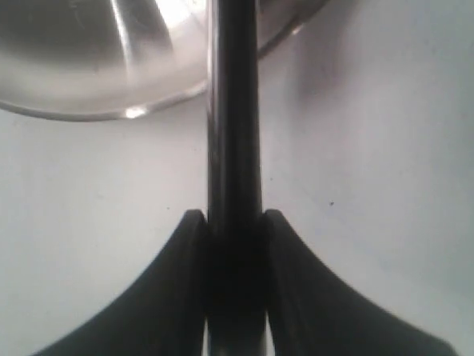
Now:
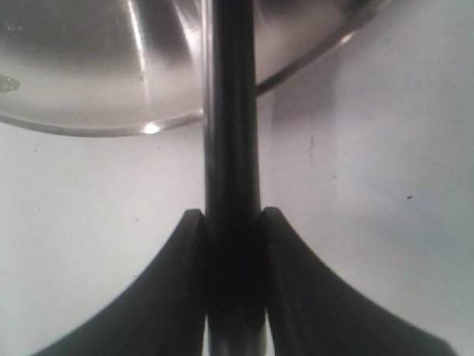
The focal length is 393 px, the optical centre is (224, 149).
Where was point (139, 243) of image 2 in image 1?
[95, 220]
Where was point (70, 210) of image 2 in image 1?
[36, 184]
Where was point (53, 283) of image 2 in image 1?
[18, 246]
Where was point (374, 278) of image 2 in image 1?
hidden
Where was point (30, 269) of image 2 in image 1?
out of view
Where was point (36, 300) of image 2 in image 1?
[2, 259]
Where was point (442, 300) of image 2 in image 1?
hidden
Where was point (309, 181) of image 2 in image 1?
hidden
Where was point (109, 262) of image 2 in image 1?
[68, 233]
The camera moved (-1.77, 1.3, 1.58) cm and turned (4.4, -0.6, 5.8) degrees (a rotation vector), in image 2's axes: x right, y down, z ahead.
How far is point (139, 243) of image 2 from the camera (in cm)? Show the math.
Same point in image 1: (95, 220)
Lens distortion: small
Without the rotation = (95, 220) rotated by (-4.4, 0.6, -5.8) degrees = (107, 264)
Shift in x = 107 - 139 = -32 px
Pixels from centre = 107 - 224 = -117 px
Depth = (focal length * move right - pixels from centre * move ahead) / shift = (393 * (-1.77) - (-117) * 1.58) / (-32) = (-695.61 - (-184.86)) / (-32) = -510.75 / (-32) = 16.0 cm
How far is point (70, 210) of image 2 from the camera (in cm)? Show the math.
Same point in image 1: (36, 184)
Lens distortion: small
Without the rotation = (36, 184) rotated by (-4.4, 0.6, -5.8) degrees = (45, 233)
Shift in x = 45 - 70 = -25 px
Pixels from centre = 45 - 224 = -179 px
Depth = (focal length * move right - pixels from centre * move ahead) / shift = (393 * (-1.77) - (-179) * 1.58) / (-25) = (-695.61 - (-282.82)) / (-25) = -412.79 / (-25) = 16.5 cm
